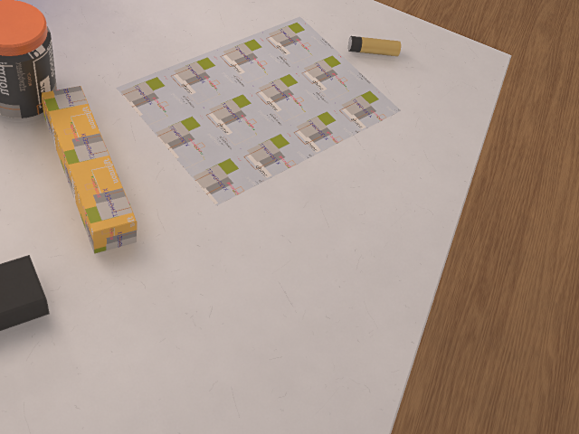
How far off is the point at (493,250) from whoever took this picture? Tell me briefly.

Roughly 162.8 centimetres.

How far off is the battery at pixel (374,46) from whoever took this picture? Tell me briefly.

Roughly 97.0 centimetres.

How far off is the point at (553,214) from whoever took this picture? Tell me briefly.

Roughly 172.6 centimetres.

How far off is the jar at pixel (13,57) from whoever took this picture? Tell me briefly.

Roughly 73.3 centimetres.

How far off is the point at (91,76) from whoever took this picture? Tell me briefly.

Roughly 86.6 centimetres.

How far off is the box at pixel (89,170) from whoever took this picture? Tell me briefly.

Roughly 73.3 centimetres.

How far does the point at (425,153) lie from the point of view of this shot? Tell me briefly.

89.1 centimetres from the camera.

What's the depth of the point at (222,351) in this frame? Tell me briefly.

Approximately 68.4 centimetres.

